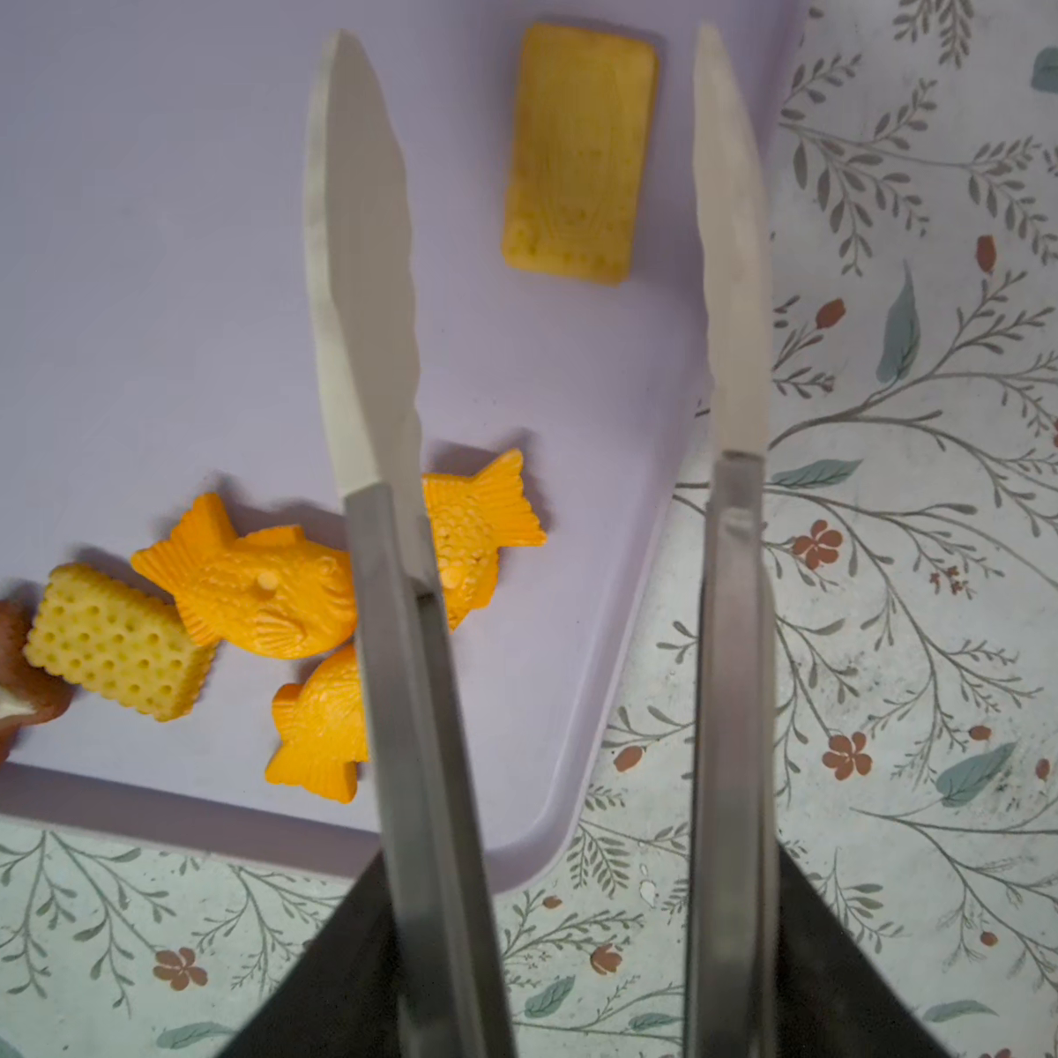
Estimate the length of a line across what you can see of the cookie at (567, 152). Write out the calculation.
True size ≈ 3.6 cm
Opposite edges: (512, 145), (645, 162)
Size in the image = √((645 − 512)² + (162 − 145)²) = 134 px
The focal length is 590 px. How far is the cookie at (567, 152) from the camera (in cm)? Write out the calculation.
Distance = focal length × true size ÷ size in the image = 590 × 3.6 ÷ 134 = 15.9 cm
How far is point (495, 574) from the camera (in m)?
0.182
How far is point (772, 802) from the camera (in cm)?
6.2
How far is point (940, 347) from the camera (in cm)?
18.8
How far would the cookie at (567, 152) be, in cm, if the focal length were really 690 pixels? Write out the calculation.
Distance = focal length × true size ÷ size in the image = 690 × 3.6 ÷ 134 = 18.5 cm
